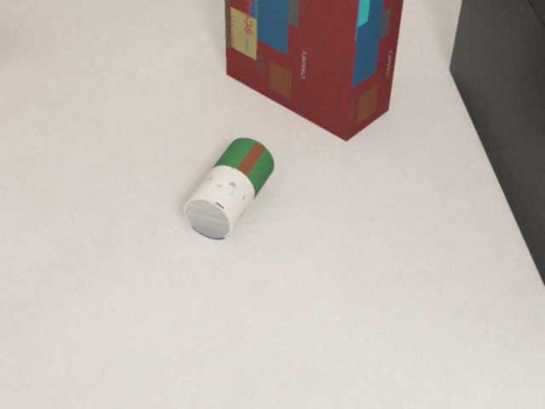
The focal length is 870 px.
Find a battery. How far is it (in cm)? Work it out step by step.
Position in the image: (229, 188)
Endpoints: (198, 232), (259, 142)
Span in pixels = √((259 - 198)² + (232 - 142)²) = 109 px
True span ≈ 5.6 cm
Depth = focal length · true span / span in pixels = 870 · 5.6 / 109 = 44.7 cm
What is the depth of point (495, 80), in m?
0.452
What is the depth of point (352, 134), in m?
0.479
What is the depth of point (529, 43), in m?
0.404
